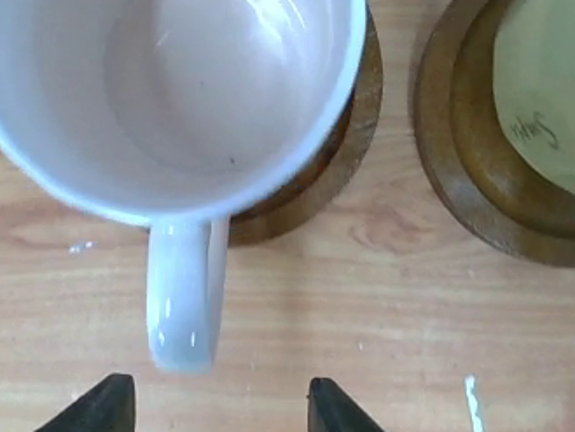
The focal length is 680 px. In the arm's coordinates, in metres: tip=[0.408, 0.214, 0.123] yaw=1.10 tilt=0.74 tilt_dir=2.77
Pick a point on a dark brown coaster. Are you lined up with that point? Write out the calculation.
Dark brown coaster: pixel (491, 189)
Spot straight below the gripper: (254, 323)
Error right in the picture ≈ 0.080 m
Error up in the picture ≈ 0.048 m
Picture right, in the arm's axes = (cos(yaw), sin(yaw)) = (cos(1.10), sin(1.10)) = (0.454, 0.891)
Picture up, in the arm's axes = (-sin(yaw), cos(yaw)) = (-0.891, 0.454)
Move = error right * picture right + error up * picture up = 0.080 * (0.454, 0.891) + 0.048 * (-0.891, 0.454) = (-0.006, 0.093) m
Target = tip + move = (0.408, 0.214) + (-0.006, 0.093) = (0.402, 0.307) m
Length of the move = sqrt((-0.006)^2 + 0.093^2) = 0.093 m
Lined up (within 0.02 m)? 0.093 >= 0.02, so no
